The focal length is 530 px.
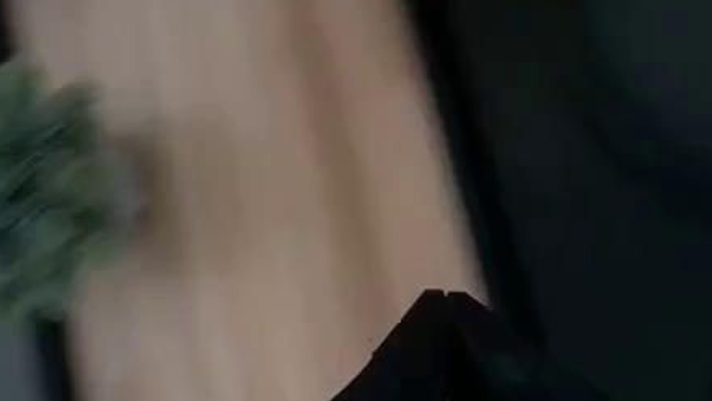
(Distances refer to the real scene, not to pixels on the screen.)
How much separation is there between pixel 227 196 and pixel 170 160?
0.178ft

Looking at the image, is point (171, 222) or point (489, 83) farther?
point (171, 222)

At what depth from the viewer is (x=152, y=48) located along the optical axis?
15.09 inches

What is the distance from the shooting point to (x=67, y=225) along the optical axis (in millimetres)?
289

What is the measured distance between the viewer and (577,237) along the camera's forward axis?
0.829ft

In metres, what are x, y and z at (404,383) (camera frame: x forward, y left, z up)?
(0.065, -0.006, -0.023)

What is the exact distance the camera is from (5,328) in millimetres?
447

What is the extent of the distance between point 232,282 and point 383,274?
0.107m

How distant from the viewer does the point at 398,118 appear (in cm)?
30.1

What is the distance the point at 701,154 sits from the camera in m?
0.228

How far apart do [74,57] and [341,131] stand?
0.233 m

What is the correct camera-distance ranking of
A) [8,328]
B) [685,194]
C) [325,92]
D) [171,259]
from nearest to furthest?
1. [685,194]
2. [325,92]
3. [171,259]
4. [8,328]

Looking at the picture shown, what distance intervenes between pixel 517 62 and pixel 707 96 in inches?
3.55

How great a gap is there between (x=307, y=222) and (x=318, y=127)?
2.26 inches

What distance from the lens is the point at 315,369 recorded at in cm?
32.0

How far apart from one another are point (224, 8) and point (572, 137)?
23.6 centimetres

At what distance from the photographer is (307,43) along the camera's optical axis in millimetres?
328

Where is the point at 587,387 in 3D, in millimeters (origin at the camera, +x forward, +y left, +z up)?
(64, -30, -24)

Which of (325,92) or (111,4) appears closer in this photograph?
(325,92)

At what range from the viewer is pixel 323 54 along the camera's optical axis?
32.3 centimetres

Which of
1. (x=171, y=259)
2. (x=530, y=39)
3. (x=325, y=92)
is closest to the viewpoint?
(x=530, y=39)

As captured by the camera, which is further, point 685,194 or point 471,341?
point 685,194

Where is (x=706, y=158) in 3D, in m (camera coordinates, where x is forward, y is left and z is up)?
(0.227, -0.160, 0.019)
